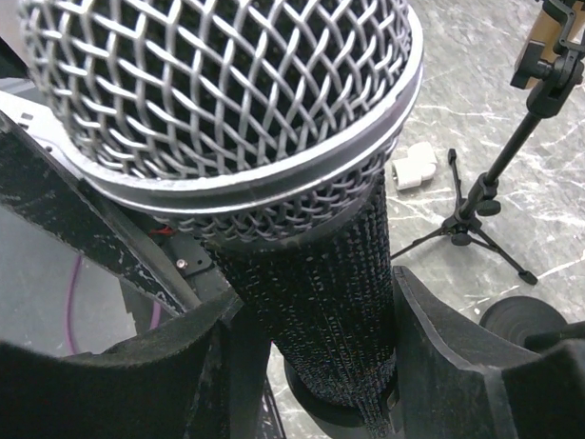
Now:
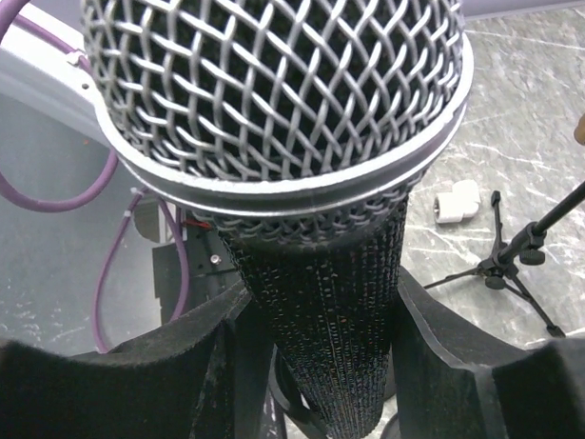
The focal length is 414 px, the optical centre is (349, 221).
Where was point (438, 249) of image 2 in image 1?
[403, 215]
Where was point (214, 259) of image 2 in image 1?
[180, 264]
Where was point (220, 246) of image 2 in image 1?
[189, 249]
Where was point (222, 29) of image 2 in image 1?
moved
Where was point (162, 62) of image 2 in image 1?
moved
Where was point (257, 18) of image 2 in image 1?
moved
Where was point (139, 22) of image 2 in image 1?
moved
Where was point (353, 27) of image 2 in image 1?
moved
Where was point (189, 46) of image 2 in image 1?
moved
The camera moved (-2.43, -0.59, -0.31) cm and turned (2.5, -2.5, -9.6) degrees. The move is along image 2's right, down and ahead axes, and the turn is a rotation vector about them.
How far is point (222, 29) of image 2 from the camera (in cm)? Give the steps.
In image 1: it moved, so can't triangulate
Estimated depth ~ 4.7 cm
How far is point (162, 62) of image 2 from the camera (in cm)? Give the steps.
In image 1: it moved, so can't triangulate
Estimated depth ~ 4.9 cm
